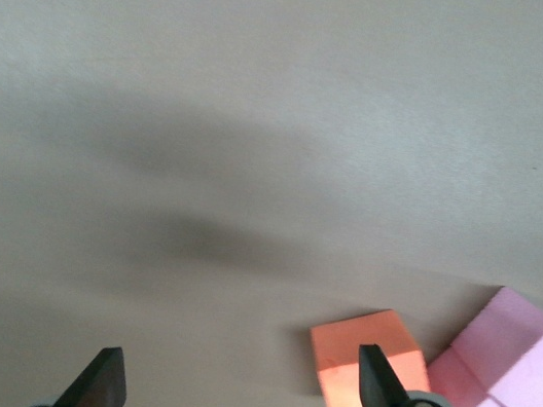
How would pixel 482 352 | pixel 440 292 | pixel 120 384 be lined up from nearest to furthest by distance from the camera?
pixel 120 384 → pixel 482 352 → pixel 440 292

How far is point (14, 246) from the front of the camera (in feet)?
0.960

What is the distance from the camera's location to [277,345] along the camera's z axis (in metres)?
0.297

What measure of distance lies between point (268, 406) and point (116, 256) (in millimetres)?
163

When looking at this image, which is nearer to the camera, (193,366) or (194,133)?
(194,133)

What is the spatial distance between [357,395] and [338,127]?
171 mm

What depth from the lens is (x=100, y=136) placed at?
0.278m

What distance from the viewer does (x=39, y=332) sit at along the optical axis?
0.992ft

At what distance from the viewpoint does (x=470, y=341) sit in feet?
0.901

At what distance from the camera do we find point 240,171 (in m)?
0.278

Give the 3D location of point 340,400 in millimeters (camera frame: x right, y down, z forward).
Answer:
(42, 120, 241)

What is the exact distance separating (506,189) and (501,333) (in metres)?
0.096

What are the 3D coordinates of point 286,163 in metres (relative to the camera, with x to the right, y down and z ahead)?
(0.010, -0.027, 0.276)

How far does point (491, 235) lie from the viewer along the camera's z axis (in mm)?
278

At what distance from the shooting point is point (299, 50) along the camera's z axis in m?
0.265

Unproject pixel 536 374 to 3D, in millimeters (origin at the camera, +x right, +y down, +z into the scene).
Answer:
(156, 101, 232)

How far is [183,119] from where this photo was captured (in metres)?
0.274

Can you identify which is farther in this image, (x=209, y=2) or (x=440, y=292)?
(x=440, y=292)

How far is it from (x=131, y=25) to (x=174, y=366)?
249 millimetres

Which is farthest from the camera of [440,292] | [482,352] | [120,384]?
[440,292]

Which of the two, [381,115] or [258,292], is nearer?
[381,115]

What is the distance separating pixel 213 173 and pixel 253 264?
0.072 meters

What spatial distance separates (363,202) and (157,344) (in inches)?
7.35
